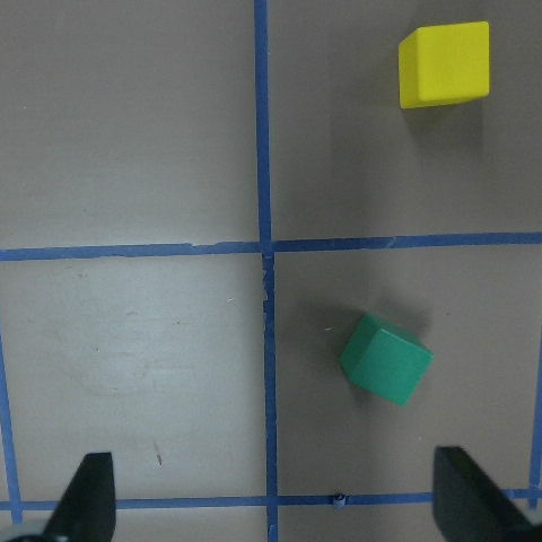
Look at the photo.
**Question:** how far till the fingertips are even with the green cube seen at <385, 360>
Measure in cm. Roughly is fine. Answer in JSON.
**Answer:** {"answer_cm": 24}

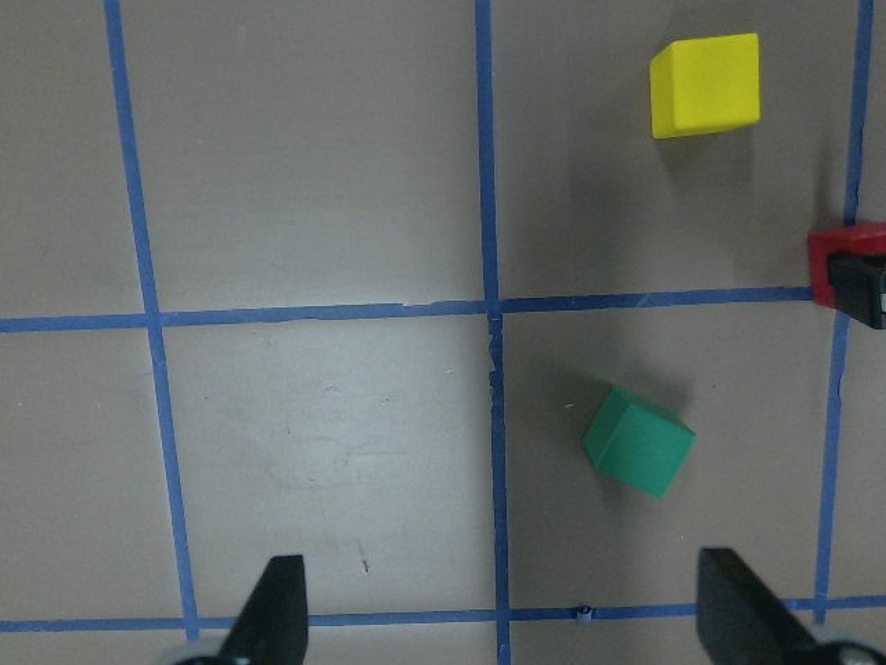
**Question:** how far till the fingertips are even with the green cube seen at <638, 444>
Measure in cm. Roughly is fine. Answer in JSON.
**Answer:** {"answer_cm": 25}

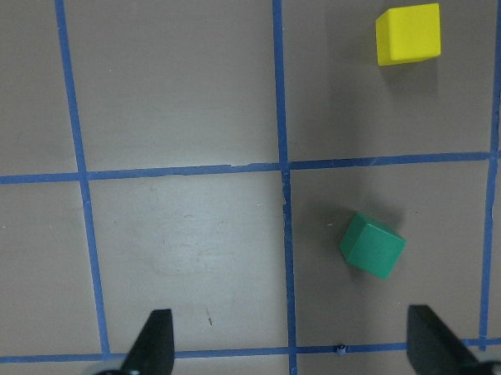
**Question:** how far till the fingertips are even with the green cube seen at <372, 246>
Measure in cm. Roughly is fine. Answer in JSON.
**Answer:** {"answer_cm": 25}

